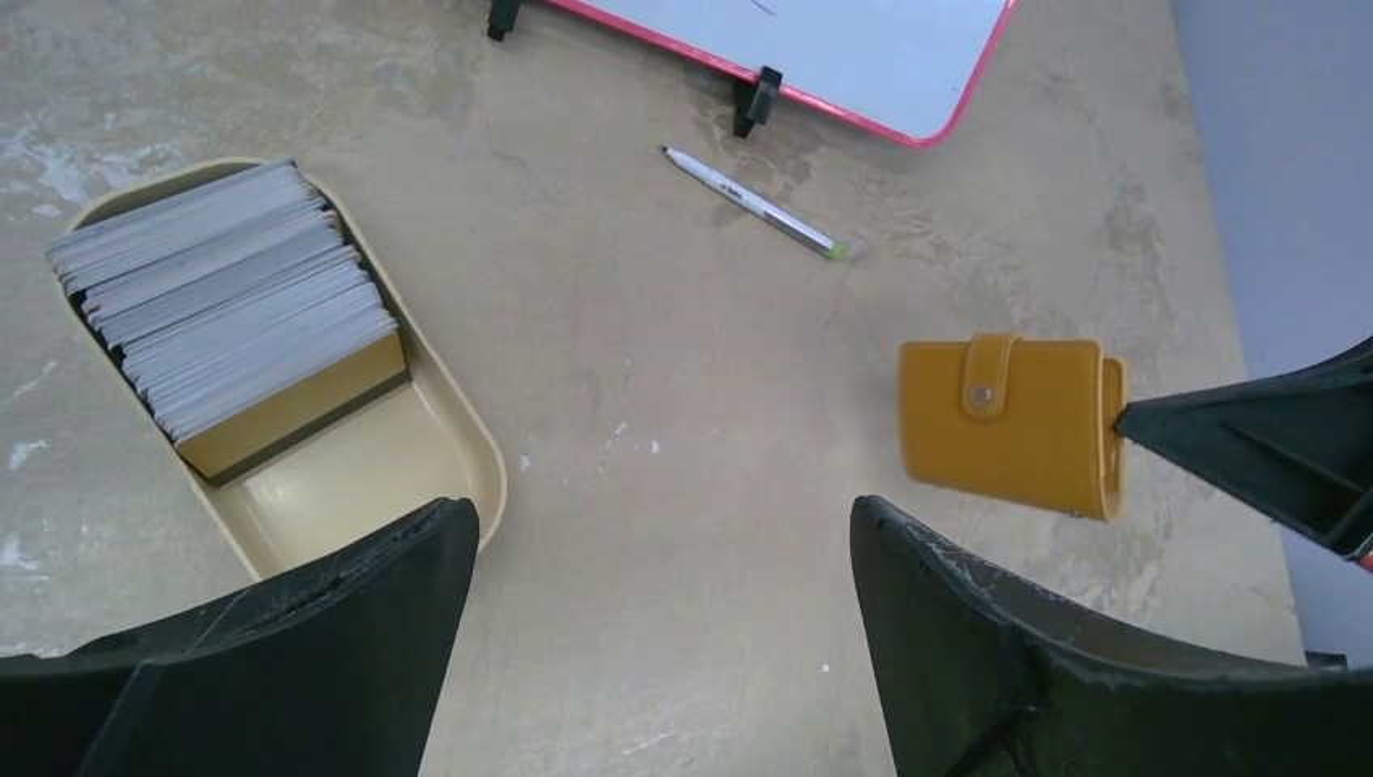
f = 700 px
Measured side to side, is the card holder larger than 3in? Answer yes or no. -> Yes
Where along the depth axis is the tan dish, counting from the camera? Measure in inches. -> From the viewpoint of this photo, the tan dish is 12.7in away.
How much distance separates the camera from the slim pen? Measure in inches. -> The distance between the lens and the slim pen is 16.8in.
